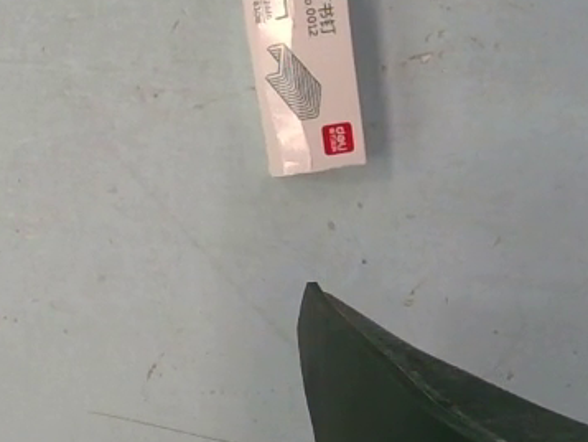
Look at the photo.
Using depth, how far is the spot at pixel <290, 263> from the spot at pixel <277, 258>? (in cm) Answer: 0.4
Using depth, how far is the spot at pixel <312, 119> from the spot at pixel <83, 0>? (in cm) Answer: 8.5
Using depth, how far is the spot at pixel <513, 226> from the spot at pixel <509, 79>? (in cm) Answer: 4.3
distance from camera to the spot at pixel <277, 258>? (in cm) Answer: 23.1
